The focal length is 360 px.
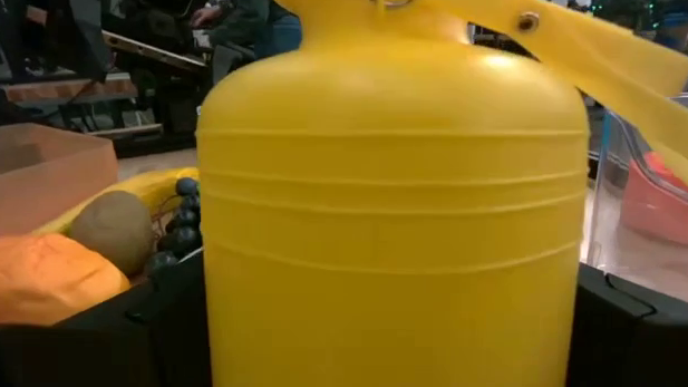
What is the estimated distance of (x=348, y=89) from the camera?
0.056m

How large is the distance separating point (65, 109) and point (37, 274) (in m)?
1.312

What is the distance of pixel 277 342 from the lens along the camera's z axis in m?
0.065

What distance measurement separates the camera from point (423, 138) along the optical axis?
0.055m

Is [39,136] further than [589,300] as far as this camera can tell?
Yes

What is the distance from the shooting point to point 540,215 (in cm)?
6.1

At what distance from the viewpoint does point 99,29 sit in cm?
26.8

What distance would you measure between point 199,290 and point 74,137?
338mm

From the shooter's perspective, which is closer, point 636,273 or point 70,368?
point 70,368

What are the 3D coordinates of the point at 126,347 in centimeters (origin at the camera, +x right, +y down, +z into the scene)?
(-3.3, 2.3, 5.4)

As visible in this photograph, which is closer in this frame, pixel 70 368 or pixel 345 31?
pixel 70 368

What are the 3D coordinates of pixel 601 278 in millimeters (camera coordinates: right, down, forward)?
(52, 17, 73)

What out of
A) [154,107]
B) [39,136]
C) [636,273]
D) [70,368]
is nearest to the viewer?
[70,368]

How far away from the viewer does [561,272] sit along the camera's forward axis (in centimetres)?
6.4

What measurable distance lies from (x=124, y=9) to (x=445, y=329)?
0.366 metres

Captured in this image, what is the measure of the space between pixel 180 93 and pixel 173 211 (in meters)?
0.226

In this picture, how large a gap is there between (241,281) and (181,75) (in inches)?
13.20

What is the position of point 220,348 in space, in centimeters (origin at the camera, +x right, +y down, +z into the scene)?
(-2.5, 3.1, 7.2)

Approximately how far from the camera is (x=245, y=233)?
6.4 cm

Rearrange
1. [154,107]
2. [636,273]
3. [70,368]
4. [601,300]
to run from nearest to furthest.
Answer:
[70,368] < [601,300] < [636,273] < [154,107]

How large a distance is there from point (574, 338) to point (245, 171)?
0.230 feet

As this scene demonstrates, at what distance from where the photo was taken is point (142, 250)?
0.778 ft

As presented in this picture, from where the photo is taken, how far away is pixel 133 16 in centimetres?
30.6
